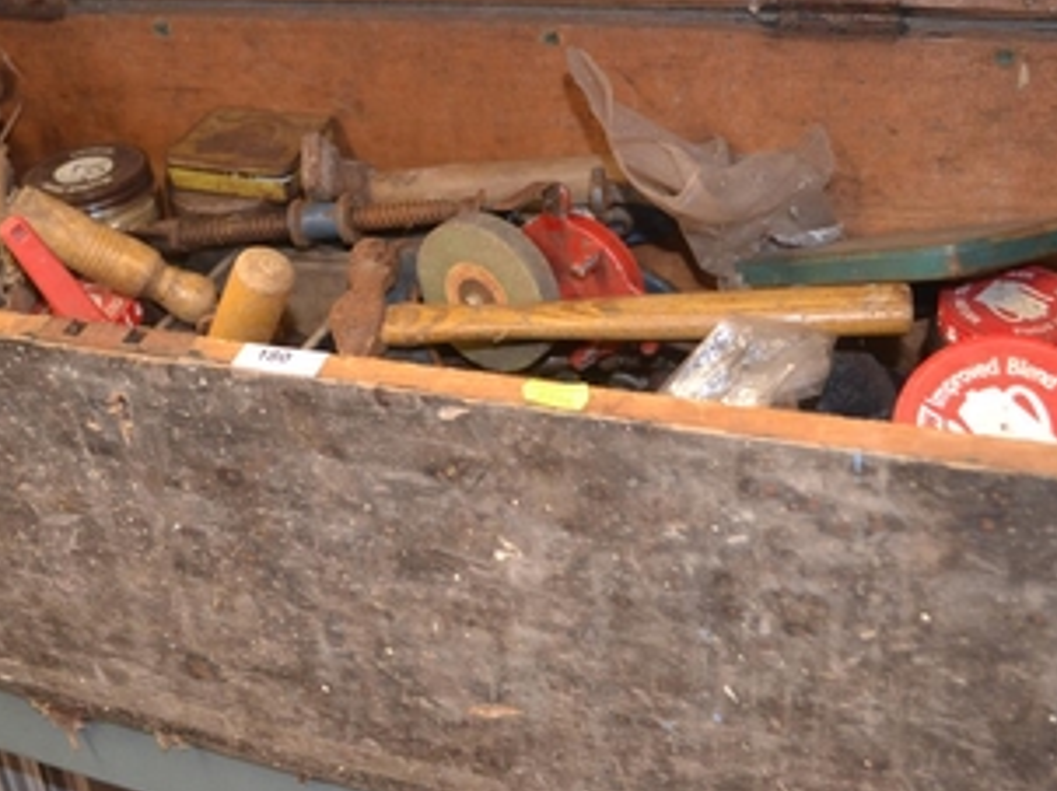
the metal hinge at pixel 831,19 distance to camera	104 cm
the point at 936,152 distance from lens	107 cm
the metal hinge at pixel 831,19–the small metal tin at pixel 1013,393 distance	27 cm
